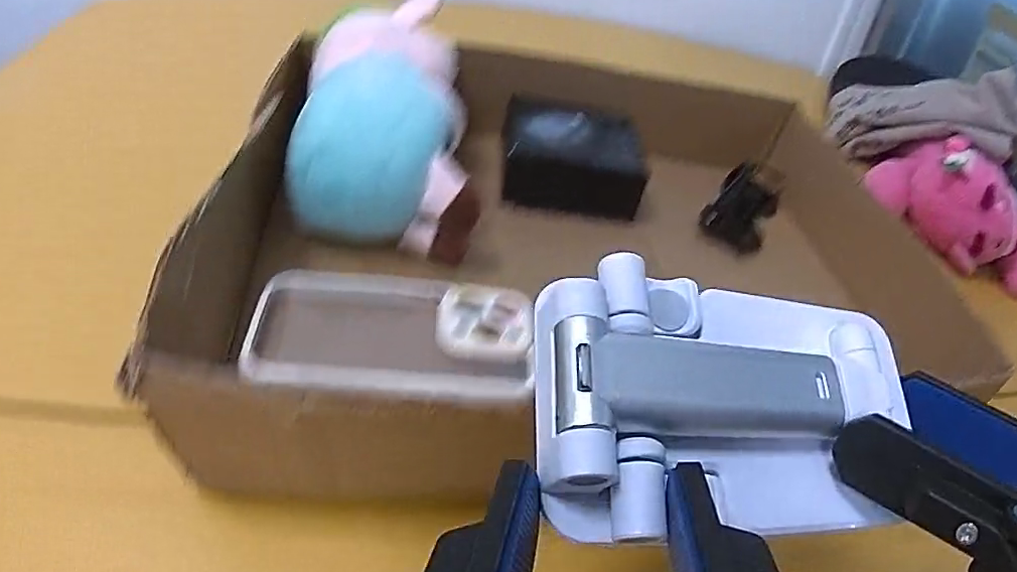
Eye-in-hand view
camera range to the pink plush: 55.3 centimetres
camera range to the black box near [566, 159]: 41.3 centimetres
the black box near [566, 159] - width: 10.3 centimetres
